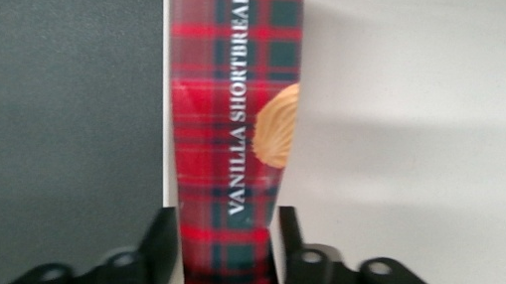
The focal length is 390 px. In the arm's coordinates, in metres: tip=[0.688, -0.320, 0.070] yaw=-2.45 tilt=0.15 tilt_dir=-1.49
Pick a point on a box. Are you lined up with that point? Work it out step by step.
Box: pixel (235, 93)
Where the gripper would land: (223, 221)
Offset right in the picture ≈ 0.003 m
Offset up in the picture ≈ 0.056 m
Picture right, in the arm's axes = (cos(yaw), sin(yaw)) = (cos(-2.45), sin(-2.45)) = (-0.770, -0.638)
Picture up, in the arm's axes = (-sin(yaw), cos(yaw)) = (0.638, -0.770)
Move = offset right * picture right + offset up * picture up = 0.003 * (-0.770, -0.638) + 0.056 * (0.638, -0.770) = (0.033, -0.045) m
Target = tip + move = (0.688, -0.320) + (0.033, -0.045) = (0.721, -0.365) m
Length of the move = sqrt(0.033^2 + (-0.045)^2) = 0.056 m
Lined up (within 0.02 m)? 0.056 >= 0.02, so no
